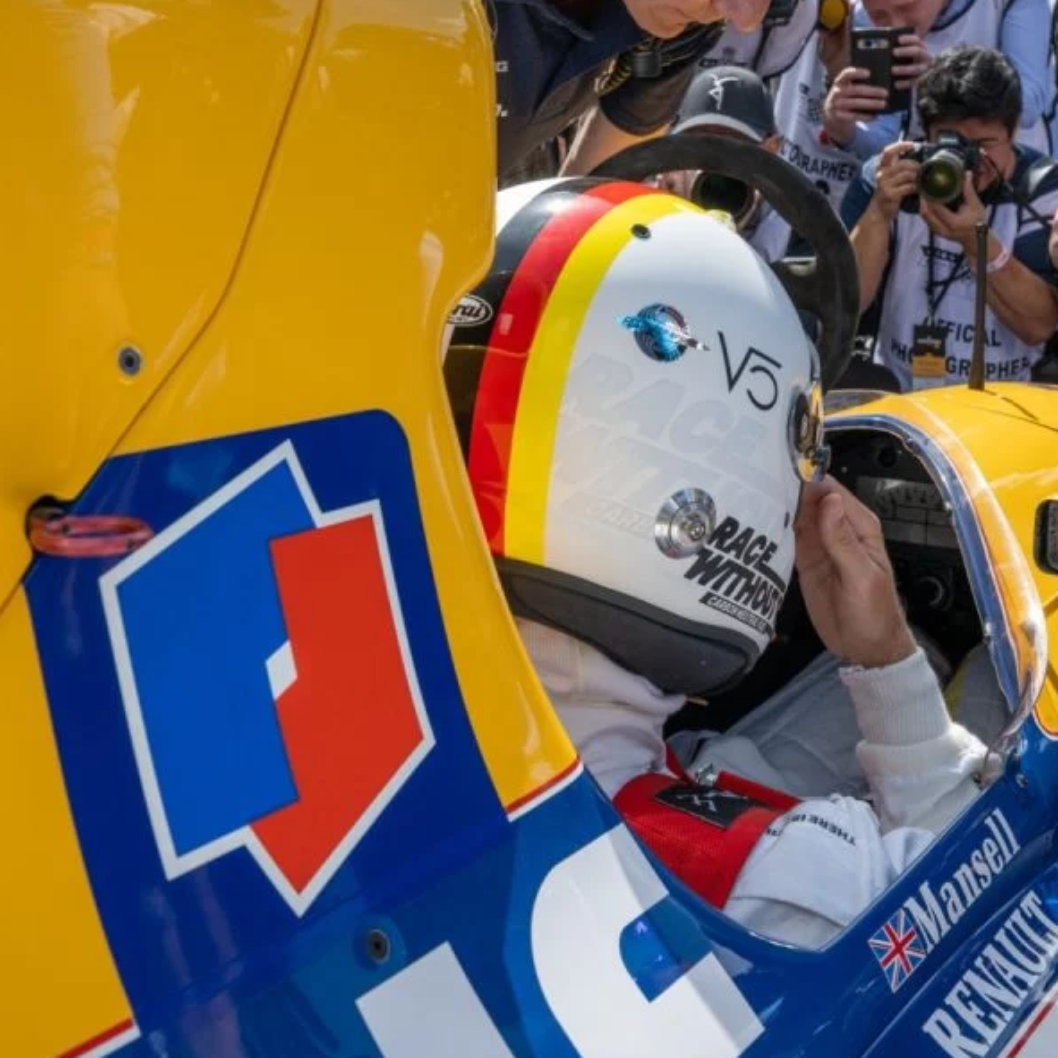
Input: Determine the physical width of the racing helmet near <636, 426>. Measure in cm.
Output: The racing helmet near <636, 426>: about 23.2 centimetres.
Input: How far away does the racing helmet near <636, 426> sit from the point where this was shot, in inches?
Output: The racing helmet near <636, 426> sits about 42.4 inches away.
